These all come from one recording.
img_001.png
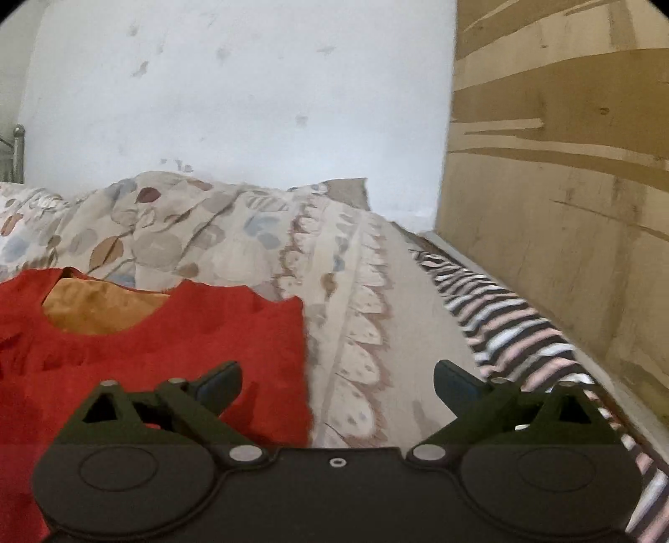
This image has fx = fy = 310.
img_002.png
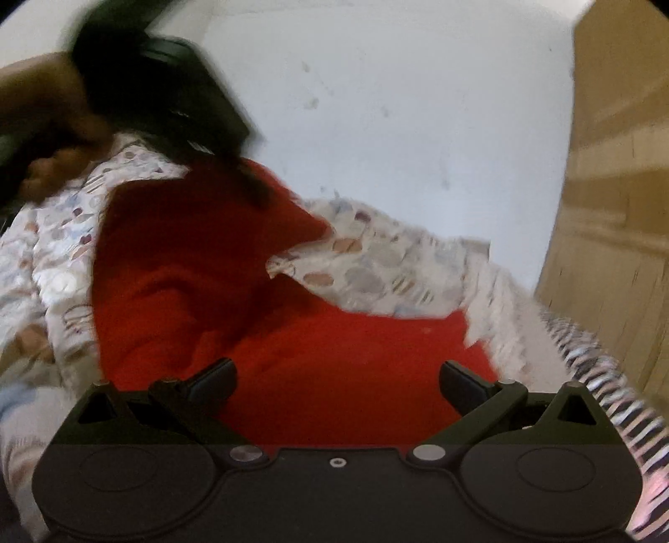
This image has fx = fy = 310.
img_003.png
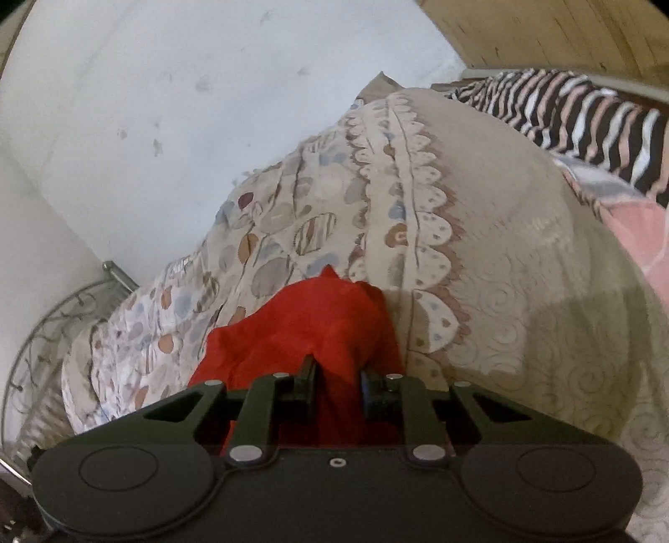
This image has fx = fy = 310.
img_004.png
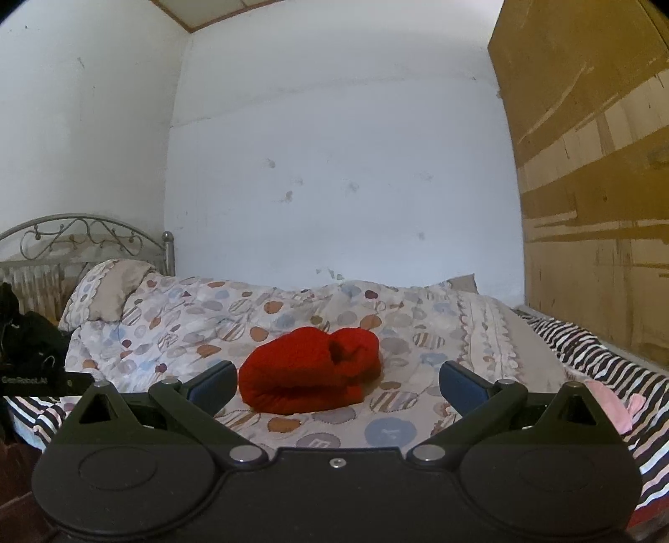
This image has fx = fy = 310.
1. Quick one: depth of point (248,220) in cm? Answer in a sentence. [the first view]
It's about 46.5 cm away.
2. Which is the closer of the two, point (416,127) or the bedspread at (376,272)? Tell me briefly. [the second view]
The bedspread at (376,272).
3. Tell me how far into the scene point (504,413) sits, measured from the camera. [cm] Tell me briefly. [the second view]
Roughly 6.9 cm.
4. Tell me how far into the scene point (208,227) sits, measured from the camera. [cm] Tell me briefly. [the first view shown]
Around 43.1 cm.
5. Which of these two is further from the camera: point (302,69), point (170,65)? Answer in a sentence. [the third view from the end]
Point (302,69) sits farther back.
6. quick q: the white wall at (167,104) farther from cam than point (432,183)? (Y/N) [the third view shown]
Y.
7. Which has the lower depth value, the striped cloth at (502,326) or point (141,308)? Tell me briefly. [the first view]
Point (141,308), I think.
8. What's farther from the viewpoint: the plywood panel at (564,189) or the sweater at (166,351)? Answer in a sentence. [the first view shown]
I'd go with the plywood panel.
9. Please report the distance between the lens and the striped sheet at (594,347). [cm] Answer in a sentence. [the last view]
It's roughly 55.5 cm from the lens.
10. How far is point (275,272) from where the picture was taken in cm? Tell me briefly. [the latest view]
Around 190.4 cm.
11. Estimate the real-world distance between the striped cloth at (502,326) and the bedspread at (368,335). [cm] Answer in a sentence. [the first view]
That's roughly 21.1 cm.
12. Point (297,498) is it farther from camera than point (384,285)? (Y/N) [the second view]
N.
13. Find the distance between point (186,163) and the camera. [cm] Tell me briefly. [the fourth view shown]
197.4 cm.
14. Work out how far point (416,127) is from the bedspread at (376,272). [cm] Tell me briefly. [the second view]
Looks like 118.3 cm.
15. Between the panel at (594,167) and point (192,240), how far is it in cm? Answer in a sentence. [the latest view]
That's roughly 228.7 cm.
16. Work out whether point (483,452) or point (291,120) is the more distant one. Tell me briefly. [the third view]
Looks like point (291,120).
